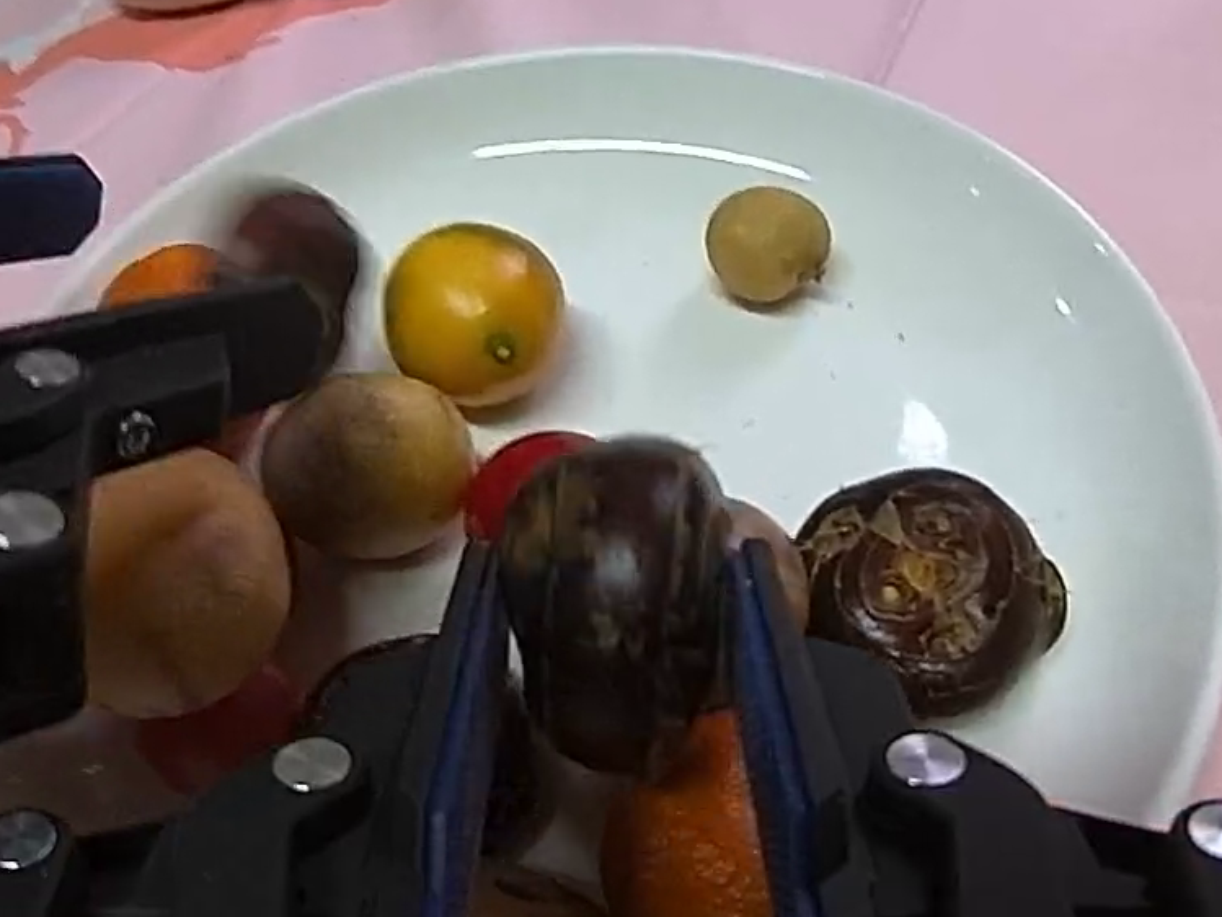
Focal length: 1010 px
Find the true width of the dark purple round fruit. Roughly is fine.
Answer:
About 2 centimeters, judging by the image.
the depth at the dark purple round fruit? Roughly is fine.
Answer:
Depth: 10 centimeters.
